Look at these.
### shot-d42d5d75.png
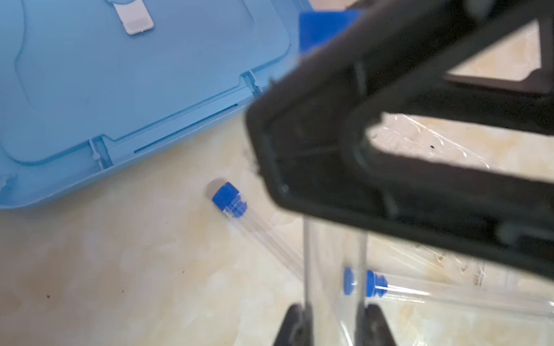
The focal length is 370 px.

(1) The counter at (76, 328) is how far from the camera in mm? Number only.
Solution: 236
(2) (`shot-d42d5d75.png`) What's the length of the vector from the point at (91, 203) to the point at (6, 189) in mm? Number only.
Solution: 44
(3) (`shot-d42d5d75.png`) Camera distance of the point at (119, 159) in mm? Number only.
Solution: 251
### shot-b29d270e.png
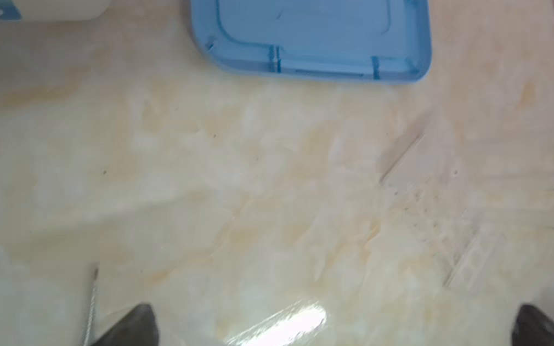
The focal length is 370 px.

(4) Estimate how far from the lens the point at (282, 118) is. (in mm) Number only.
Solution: 310
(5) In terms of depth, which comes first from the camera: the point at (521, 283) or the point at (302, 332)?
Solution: point at (302, 332)
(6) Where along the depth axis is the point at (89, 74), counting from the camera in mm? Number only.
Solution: 257
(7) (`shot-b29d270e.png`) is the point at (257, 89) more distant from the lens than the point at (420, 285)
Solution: No
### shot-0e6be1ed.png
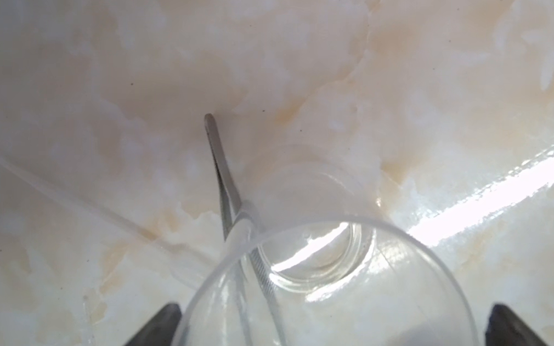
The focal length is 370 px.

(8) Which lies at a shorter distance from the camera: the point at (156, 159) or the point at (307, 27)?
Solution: point at (307, 27)
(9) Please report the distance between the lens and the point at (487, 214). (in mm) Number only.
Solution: 171
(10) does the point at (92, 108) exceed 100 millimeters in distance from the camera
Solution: Yes
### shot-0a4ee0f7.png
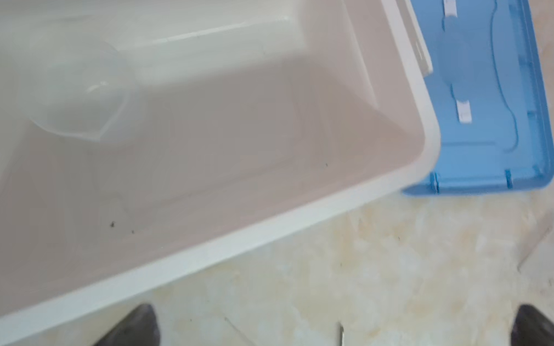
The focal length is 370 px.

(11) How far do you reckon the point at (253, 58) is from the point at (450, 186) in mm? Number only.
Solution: 274
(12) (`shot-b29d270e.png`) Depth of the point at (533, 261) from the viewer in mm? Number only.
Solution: 440
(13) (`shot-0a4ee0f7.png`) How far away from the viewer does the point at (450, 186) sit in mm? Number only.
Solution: 430
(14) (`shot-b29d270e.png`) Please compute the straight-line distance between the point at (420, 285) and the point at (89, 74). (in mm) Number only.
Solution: 329
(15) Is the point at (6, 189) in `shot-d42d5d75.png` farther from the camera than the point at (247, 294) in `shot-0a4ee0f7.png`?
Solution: No
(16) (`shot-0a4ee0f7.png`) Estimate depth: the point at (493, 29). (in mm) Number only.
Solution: 455
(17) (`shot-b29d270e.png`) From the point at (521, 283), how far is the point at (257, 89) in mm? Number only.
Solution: 386
